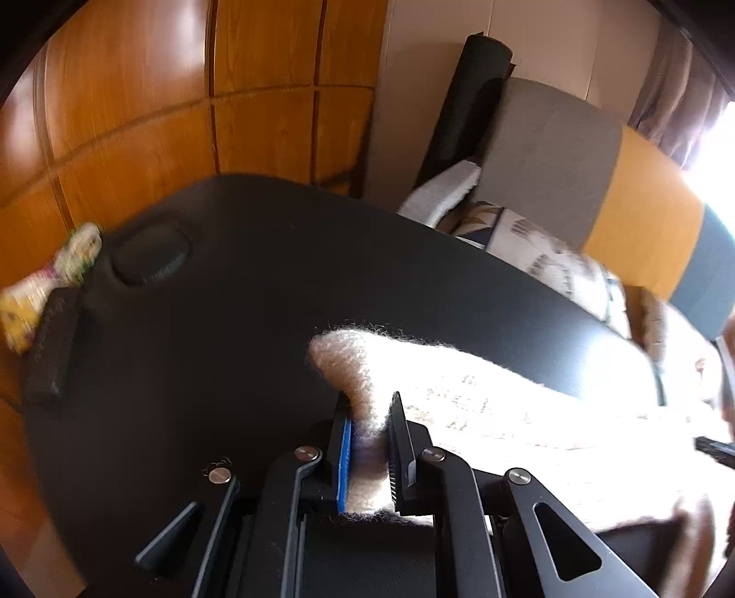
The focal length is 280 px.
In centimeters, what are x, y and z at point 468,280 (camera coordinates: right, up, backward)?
(11.1, 4.5, -29.3)

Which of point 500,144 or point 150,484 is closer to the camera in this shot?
point 150,484

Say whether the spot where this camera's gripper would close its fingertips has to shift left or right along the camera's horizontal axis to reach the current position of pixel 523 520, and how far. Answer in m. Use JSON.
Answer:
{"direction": "right", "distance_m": 0.036}

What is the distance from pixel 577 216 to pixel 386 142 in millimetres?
789

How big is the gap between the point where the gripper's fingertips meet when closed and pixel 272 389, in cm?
9.0

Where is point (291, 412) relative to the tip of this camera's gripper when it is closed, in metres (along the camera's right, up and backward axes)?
(-0.051, -0.026, -0.050)

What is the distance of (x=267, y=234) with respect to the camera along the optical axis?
1.038 feet

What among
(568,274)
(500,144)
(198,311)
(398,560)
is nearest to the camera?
(398,560)

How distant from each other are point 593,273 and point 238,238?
2.347 ft

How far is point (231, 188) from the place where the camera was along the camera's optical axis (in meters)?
0.41

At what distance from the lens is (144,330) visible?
205mm

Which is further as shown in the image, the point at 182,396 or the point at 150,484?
the point at 182,396

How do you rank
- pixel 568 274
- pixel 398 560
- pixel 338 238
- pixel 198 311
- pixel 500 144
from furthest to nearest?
pixel 500 144 > pixel 568 274 > pixel 338 238 > pixel 198 311 > pixel 398 560

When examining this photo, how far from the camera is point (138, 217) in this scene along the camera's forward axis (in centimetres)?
34.4

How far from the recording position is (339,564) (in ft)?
0.38

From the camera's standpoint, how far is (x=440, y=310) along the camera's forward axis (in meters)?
0.26

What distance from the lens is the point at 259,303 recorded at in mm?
243

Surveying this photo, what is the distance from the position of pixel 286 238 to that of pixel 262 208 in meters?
0.10

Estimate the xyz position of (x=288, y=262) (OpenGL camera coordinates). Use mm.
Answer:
(-82, 62, -284)

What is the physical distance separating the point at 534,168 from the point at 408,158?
0.55 metres

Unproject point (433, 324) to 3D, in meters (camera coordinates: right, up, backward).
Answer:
(0.059, -0.002, -0.244)

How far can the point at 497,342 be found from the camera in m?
0.24

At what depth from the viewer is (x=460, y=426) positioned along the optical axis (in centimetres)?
14.6

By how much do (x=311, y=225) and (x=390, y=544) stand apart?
1.106ft

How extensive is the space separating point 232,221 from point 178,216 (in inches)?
4.34

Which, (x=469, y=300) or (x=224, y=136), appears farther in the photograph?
(x=224, y=136)

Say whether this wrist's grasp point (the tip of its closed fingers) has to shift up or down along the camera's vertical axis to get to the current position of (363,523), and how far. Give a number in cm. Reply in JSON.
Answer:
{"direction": "down", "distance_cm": 8.4}
